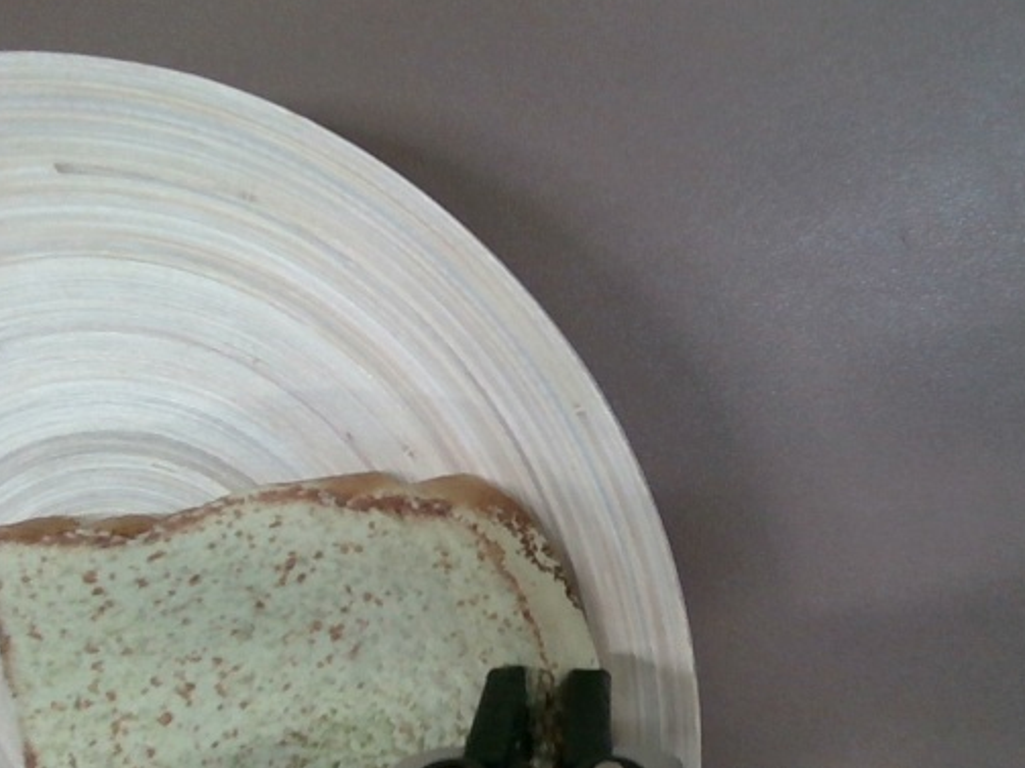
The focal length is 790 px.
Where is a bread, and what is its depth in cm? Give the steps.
Pixel: (217, 652)
Edges: (21, 715), (580, 612)
Apparent span = √((580 - 21)² + (715 - 612)²) = 568 px
Real span ≈ 11.6 cm
Distance = focal length · real span / apparent span = 790 · 11.6 / 568 = 16.1 cm
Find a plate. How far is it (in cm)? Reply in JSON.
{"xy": [202, 302], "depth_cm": 18.1}
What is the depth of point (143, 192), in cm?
17.3
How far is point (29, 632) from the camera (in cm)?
15.8
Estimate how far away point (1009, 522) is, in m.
0.19
